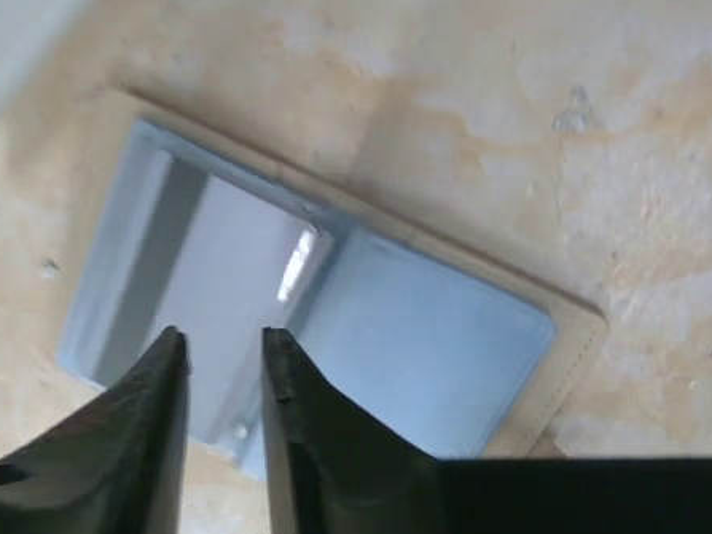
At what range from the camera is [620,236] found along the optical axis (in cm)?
19.4

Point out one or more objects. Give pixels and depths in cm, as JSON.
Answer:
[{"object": "grey credit card", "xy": [239, 257], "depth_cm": 20.2}, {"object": "open card holder", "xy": [438, 353], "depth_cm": 20.3}]

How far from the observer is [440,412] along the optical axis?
0.685 feet

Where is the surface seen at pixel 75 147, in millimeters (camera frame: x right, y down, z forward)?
(-91, -39, 211)

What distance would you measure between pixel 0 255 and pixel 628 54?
0.205 m

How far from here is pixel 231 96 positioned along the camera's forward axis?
19.8cm

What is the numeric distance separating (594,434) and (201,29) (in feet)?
0.537

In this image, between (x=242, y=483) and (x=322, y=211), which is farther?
(x=242, y=483)

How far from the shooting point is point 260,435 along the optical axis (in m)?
0.231

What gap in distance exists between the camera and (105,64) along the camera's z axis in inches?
7.92

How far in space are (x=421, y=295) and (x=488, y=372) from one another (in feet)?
0.093

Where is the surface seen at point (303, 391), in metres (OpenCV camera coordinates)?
(-0.008, 0.019, 0.105)

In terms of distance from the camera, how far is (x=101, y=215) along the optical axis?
21.8cm

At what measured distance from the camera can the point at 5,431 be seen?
0.254m

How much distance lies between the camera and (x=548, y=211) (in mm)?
195

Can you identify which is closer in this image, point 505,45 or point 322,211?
point 505,45

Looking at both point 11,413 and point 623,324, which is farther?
point 11,413

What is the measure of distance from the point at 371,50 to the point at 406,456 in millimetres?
132
